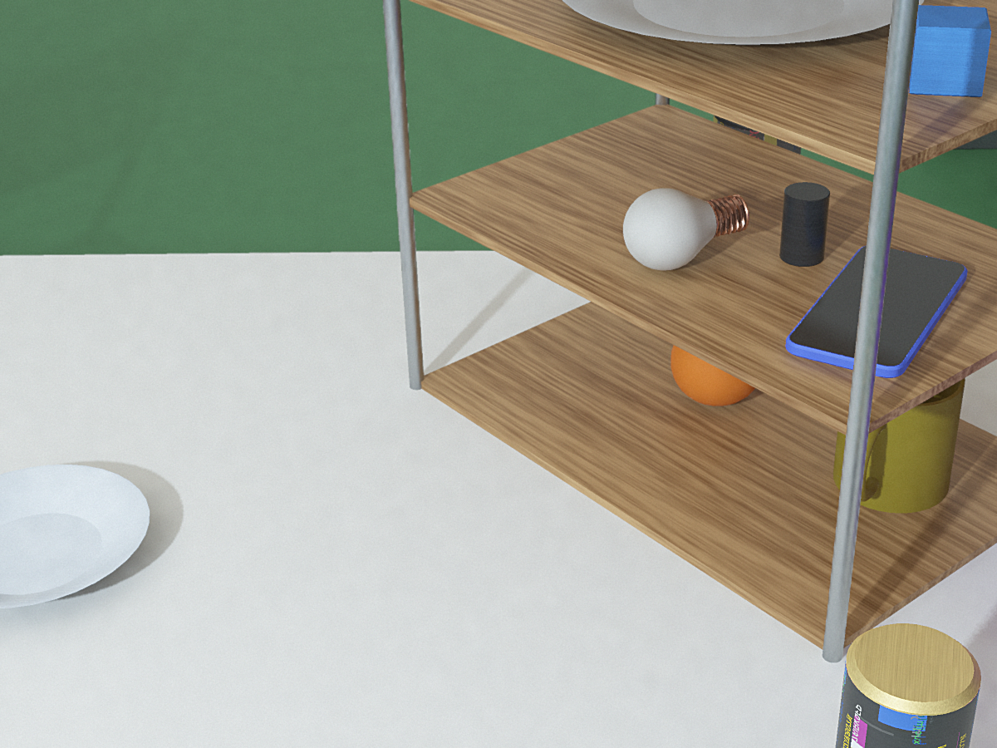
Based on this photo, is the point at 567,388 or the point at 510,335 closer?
the point at 567,388

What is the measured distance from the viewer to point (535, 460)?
3.735 ft

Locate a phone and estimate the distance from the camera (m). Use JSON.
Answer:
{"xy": [903, 314], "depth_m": 0.958}

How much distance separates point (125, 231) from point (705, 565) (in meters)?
2.668

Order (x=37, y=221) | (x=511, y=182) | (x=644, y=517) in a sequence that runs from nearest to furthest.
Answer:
(x=644, y=517) < (x=511, y=182) < (x=37, y=221)

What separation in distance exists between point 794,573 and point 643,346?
30.7 centimetres

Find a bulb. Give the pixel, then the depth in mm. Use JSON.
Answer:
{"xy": [679, 225], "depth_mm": 1000}

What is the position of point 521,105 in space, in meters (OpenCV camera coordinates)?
(0.060, -0.708, 4.045)

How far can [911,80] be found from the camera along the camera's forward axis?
0.858 m

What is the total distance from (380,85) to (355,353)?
9.916 feet

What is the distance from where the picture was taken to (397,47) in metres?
1.083

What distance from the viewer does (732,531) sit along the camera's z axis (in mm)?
1051

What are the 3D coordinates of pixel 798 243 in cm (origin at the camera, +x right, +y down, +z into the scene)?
(20.1, -8.7, 102.5)

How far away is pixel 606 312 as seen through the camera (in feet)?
4.319

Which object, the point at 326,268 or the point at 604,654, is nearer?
the point at 604,654

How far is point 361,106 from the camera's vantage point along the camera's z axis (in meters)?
4.067

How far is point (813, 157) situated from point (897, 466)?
2.766 m

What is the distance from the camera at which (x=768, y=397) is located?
47.02 inches

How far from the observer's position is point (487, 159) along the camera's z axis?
3750 millimetres
